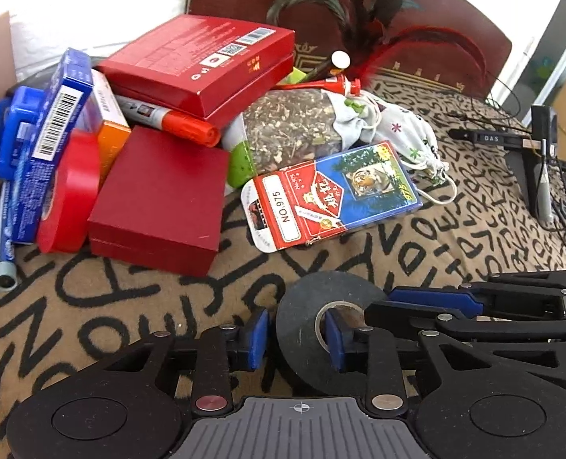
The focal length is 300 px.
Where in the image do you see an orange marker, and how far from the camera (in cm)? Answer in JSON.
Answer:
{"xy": [183, 123], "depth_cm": 17.0}

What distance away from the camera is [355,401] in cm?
6.0

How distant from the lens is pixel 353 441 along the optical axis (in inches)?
1.82

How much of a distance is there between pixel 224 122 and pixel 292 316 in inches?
5.22

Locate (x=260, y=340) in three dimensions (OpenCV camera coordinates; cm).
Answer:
(-0.9, 4.5, 11.5)

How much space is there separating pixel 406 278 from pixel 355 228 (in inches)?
2.21

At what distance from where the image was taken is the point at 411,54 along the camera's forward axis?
0.488 m

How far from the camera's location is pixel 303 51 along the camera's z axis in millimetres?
408

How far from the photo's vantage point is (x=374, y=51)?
0.960 ft

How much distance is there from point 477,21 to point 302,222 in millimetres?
698

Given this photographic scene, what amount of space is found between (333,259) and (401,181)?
0.077 meters

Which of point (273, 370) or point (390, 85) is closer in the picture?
point (273, 370)

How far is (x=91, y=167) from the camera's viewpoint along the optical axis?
13.0 centimetres

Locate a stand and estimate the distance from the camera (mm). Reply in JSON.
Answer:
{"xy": [544, 161], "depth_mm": 297}

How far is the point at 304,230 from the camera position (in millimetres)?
193

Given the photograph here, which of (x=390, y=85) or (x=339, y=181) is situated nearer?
(x=339, y=181)

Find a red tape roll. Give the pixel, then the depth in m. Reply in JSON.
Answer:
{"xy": [73, 189], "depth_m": 0.121}

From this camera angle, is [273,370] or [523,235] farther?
[523,235]

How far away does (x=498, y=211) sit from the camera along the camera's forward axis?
30.2 cm

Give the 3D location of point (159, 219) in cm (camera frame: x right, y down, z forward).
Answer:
(-6.3, -0.6, 14.3)

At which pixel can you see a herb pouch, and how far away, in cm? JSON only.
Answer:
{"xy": [291, 129], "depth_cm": 20.4}

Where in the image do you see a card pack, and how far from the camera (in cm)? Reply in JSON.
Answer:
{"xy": [327, 197], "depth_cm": 20.5}
